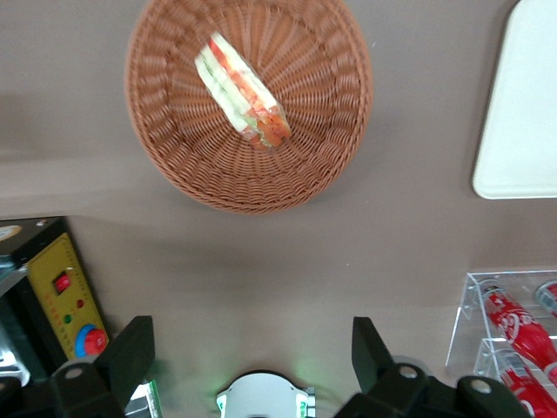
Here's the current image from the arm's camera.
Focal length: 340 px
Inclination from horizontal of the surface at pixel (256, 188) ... 58°
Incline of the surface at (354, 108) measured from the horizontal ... 59°
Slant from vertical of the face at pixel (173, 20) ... 39°
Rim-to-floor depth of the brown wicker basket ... 1.7 inches
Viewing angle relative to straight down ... 24°
